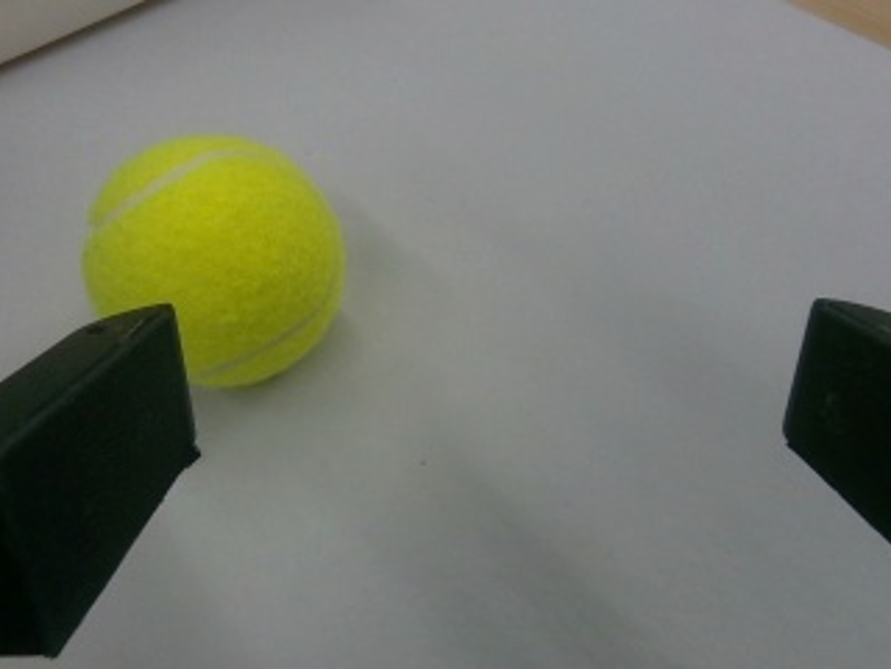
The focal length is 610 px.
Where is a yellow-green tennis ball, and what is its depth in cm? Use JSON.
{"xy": [213, 238], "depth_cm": 13.9}
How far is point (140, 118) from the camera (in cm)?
25.3
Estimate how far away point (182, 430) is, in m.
0.086
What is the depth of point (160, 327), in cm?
8.2
